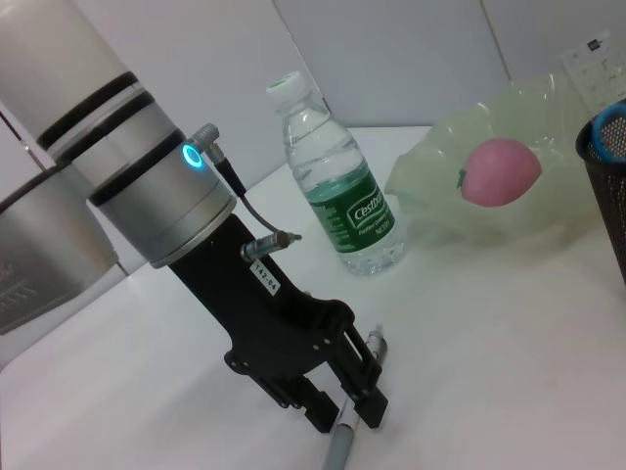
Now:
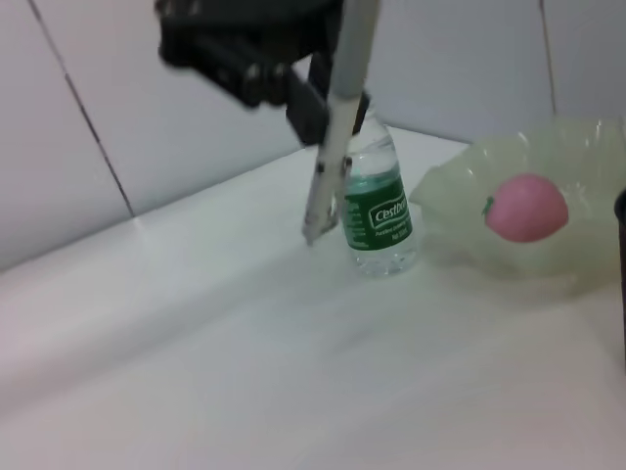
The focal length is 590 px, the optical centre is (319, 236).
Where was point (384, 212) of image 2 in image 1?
[362, 210]
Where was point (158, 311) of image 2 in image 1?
[167, 361]
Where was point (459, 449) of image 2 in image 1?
[486, 421]
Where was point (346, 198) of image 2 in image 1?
[320, 205]
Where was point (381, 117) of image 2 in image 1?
[340, 121]
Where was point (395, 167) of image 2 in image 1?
[363, 164]
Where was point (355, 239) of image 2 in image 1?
[340, 243]
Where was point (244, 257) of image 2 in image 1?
hidden
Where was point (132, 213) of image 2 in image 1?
[126, 274]
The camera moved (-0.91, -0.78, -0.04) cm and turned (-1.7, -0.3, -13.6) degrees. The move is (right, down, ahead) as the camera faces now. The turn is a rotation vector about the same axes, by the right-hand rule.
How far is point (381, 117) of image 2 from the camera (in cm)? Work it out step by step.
In image 1: (340, 121)
Lens distortion: small
Without the rotation = (340, 121) rotated by (1.7, 0.3, 13.6) degrees = (372, 111)
Parallax in x = 372 − 381 = -9 px, too small to triangulate
Estimated depth ≈ 93.1 cm
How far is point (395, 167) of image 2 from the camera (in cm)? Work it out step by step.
In image 1: (363, 164)
Lens distortion: small
Without the rotation = (363, 164) rotated by (1.7, 0.3, 13.6) degrees = (384, 159)
Parallax in x = 384 − 395 = -11 px
Pixels from centre = 384 − 319 = 65 px
Depth = (focal length × move right − pixels from centre × move ahead) / parallax = (590 × (-0.91) − 65 × (-0.04)) / (-11) = (-536.9 − (-2.6)) / (-11) = -534.3 / (-11) = 48.6 cm
